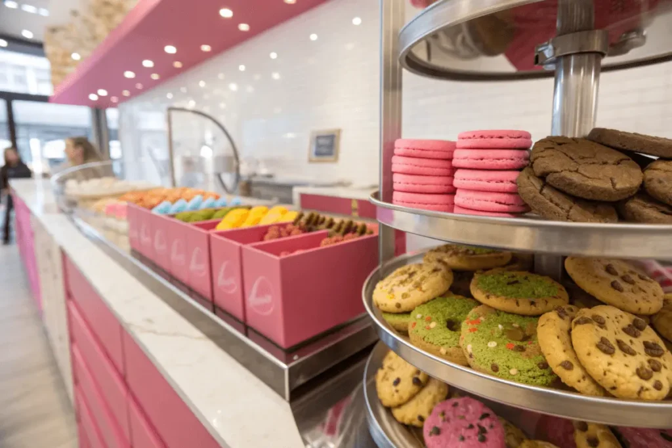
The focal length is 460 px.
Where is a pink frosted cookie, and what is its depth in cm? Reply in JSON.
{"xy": [495, 140], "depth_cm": 37.9}
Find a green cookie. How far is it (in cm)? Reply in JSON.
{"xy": [504, 346], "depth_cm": 37.6}
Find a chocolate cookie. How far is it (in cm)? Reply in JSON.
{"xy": [586, 168], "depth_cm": 33.9}
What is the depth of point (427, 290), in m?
0.475
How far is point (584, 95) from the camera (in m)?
0.462
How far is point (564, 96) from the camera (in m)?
0.473
